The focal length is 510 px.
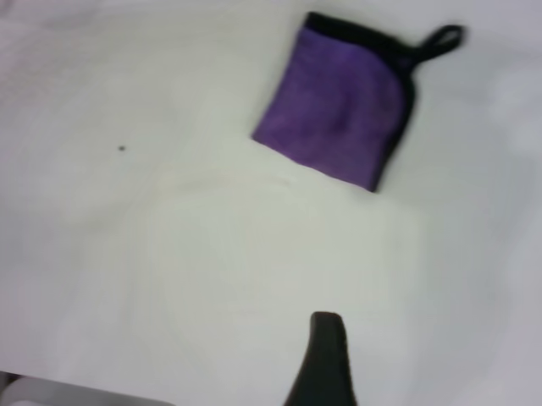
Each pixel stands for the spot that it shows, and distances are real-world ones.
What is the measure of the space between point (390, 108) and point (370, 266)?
5.41 inches

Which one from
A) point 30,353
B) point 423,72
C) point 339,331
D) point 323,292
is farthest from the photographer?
point 30,353

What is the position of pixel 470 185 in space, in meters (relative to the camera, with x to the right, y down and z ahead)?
(0.169, -0.018, 0.430)

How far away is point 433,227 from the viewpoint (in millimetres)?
442

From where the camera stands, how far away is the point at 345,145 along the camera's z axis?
42.9cm

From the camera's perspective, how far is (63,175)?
0.481m

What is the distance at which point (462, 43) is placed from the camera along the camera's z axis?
1.340 feet

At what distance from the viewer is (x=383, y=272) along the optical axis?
0.456 meters

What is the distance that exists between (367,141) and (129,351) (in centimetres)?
30.2

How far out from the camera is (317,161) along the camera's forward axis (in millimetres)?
436

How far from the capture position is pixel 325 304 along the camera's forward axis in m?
0.469

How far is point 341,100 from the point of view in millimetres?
418

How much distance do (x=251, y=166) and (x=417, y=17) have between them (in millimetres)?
180

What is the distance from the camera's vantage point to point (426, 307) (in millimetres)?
456

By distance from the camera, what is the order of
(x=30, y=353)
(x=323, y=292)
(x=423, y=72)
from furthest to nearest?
(x=30, y=353) > (x=323, y=292) > (x=423, y=72)

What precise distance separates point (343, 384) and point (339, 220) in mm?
363

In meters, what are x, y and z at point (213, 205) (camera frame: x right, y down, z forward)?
(-0.048, -0.001, 0.466)

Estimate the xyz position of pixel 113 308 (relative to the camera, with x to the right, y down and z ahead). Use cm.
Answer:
(-14.7, 9.8, 49.9)

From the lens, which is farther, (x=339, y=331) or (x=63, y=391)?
(x=63, y=391)

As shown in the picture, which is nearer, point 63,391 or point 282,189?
point 282,189

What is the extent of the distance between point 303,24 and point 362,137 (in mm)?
102

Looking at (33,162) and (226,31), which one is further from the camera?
(33,162)

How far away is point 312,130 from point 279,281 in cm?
14.1
